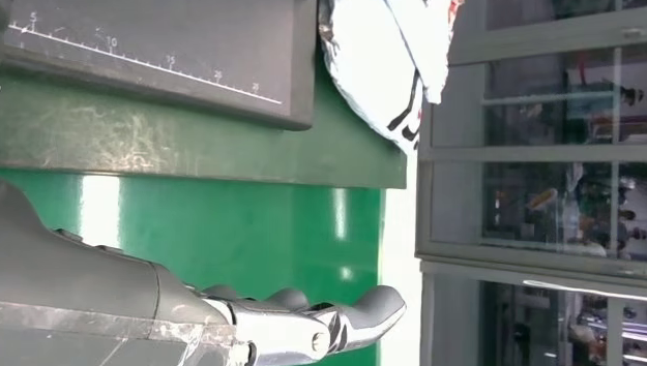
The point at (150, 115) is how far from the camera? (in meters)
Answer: 0.352 meters
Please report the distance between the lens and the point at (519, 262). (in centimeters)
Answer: 225.3 centimeters
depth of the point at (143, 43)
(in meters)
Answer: 0.308 meters
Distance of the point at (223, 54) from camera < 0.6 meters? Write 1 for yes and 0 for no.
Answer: 1
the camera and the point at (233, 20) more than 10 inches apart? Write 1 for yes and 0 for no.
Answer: 1
